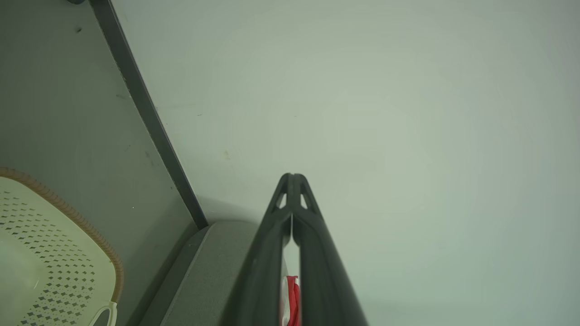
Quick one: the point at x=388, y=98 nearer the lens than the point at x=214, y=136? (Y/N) Y
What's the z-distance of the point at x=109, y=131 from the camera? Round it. ~49 cm
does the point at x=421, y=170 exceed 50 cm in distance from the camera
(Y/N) Y
